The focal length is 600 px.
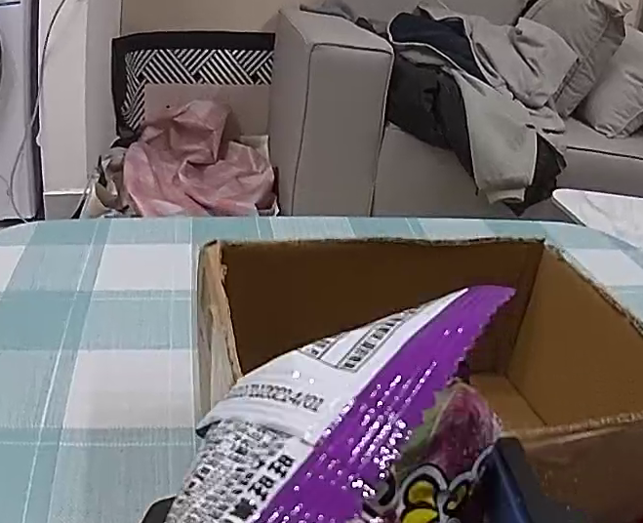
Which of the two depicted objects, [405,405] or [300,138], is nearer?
[405,405]

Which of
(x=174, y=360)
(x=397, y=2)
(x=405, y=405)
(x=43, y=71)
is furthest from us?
(x=397, y=2)

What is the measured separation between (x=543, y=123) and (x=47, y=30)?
161.5 centimetres

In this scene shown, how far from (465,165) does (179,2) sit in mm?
1493

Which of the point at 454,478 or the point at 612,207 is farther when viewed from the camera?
the point at 612,207

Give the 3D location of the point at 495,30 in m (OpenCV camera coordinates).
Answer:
(0.645, -0.888, 2.103)

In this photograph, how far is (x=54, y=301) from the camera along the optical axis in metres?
0.502

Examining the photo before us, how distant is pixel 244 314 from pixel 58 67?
5.282 feet

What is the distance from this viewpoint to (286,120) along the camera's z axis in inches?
75.65

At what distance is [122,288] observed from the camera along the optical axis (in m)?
0.532

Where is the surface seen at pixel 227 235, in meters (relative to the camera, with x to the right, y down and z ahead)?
(-0.102, -0.028, 0.645)

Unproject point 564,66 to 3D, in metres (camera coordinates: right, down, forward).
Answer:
(0.887, -0.735, 2.019)

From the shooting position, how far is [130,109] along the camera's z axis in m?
2.446

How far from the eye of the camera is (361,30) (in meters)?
1.810

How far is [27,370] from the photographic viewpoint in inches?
16.40

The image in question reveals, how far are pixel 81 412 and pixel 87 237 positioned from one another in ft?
0.906

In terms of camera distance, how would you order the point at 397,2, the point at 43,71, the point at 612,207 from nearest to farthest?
the point at 612,207 < the point at 43,71 < the point at 397,2

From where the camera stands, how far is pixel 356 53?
1566mm

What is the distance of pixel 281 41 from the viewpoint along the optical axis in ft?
6.970

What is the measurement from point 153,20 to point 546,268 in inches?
96.71

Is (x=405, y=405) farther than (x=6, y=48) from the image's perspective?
No

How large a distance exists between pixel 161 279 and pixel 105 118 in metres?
1.918

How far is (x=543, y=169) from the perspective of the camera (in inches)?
70.66
